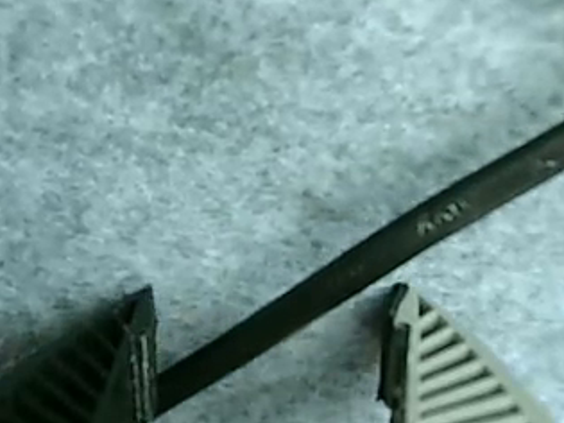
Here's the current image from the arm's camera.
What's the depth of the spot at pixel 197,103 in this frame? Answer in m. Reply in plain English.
Measured from the camera, the spot at pixel 197,103 is 0.127 meters away.
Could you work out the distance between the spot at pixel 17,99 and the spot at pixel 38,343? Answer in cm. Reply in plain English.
The spot at pixel 17,99 and the spot at pixel 38,343 sit about 4.6 centimeters from each other.
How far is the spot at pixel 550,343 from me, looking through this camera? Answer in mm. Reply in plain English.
The camera is separated from the spot at pixel 550,343 by 144 millimeters.
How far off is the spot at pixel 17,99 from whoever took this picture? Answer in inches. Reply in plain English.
The camera sees the spot at pixel 17,99 at a depth of 4.8 inches.
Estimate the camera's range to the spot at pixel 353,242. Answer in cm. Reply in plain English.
The spot at pixel 353,242 has a depth from the camera of 14.2 centimeters.
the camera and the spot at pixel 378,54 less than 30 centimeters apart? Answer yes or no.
yes
